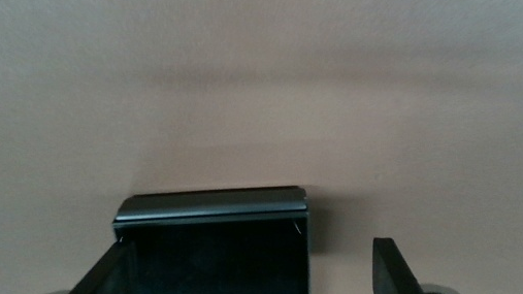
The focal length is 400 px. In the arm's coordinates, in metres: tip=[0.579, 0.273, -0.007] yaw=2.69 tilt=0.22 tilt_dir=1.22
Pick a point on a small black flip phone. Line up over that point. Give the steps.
Small black flip phone: at (217, 257)
Going straight down, the gripper lands at: (256, 247)
Offset right in the image: about -0.014 m
Offset up in the image: about 0.008 m, after correcting for the viewing angle (in raw pixels, the point is below the landing spot)
Image right, in the arm's axes = (cos(yaw), sin(yaw)) = (cos(2.69), sin(2.69)) = (-0.900, 0.436)
Image up, in the arm's axes = (-sin(yaw), cos(yaw)) = (-0.436, -0.900)
Move = offset right * image right + offset up * image up = -0.014 * (-0.900, 0.436) + 0.008 * (-0.436, -0.900) = (0.009, -0.013) m
New position = tip + move = (0.579, 0.273) + (0.009, -0.013) = (0.588, 0.260) m
Distance to move = sqrt(0.009^2 + (-0.013)^2) = 0.016 m
Lined up before the move (within 0.02 m)? 0.016 < 0.02, so yes
